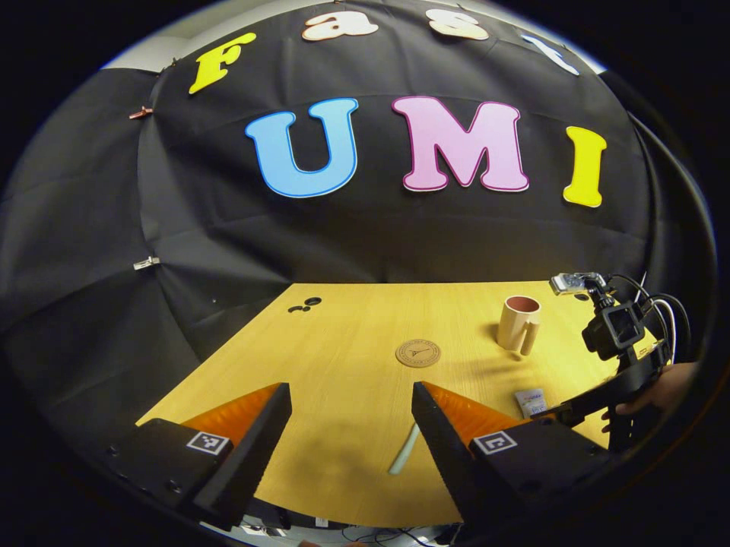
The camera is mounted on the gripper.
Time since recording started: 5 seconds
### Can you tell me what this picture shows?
A wide-angle view from a gripper shows a light wooden table with a mug, a round coaster and a few small items, in front of a black cloth backdrop with colorful letters.

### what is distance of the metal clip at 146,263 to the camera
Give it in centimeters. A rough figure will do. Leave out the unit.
56

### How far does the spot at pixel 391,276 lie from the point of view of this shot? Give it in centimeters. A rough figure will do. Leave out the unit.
77

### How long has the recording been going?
The recording has been going for 5 seconds.

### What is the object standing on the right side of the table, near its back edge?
It is a pinkish mug with a handle.

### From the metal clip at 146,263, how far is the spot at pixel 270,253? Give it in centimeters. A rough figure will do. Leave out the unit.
45

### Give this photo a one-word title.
Tabletop

